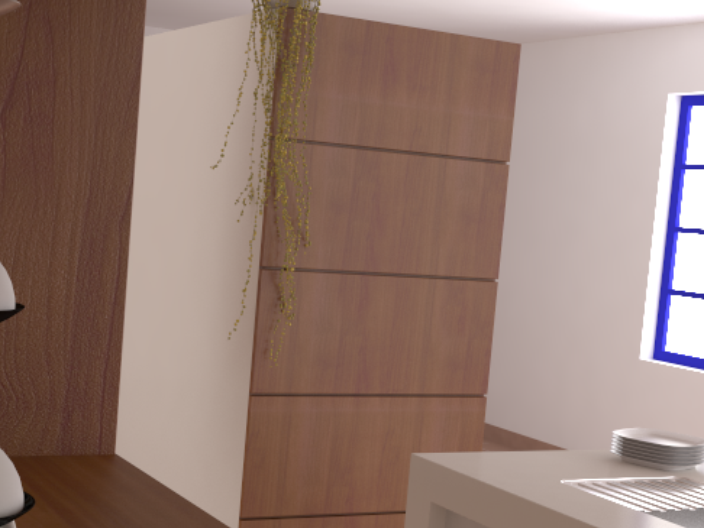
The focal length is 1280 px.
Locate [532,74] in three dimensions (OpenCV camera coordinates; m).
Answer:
(1.10, -1.16, 8.03)

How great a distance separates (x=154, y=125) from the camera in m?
4.86

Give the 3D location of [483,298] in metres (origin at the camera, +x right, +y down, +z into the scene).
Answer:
(0.44, 0.12, 4.40)

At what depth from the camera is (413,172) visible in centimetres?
422

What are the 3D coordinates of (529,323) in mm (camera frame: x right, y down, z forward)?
(1081, 365, 7906)

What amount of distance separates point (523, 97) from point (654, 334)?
1829 mm

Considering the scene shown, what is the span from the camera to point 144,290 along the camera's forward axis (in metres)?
4.87

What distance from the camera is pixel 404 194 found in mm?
4214

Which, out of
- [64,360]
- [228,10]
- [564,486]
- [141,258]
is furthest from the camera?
[228,10]

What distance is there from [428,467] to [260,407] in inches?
37.4

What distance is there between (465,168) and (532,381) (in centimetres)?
374

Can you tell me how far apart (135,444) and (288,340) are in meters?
1.14

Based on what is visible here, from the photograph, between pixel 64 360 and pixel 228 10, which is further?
pixel 228 10

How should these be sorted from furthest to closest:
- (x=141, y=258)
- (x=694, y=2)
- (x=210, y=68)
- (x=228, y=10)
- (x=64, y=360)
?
(x=228, y=10) → (x=694, y=2) → (x=141, y=258) → (x=210, y=68) → (x=64, y=360)

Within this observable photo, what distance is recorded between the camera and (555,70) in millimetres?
7830

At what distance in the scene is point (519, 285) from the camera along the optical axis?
802 centimetres

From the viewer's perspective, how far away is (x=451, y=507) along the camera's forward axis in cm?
311

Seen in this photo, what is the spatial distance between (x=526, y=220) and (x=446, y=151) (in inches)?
149

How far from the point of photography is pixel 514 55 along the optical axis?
4.38 m

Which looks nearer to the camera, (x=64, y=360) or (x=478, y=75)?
(x=64, y=360)

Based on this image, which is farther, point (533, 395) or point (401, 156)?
point (533, 395)

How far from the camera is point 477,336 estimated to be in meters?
4.40

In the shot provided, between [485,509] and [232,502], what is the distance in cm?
132
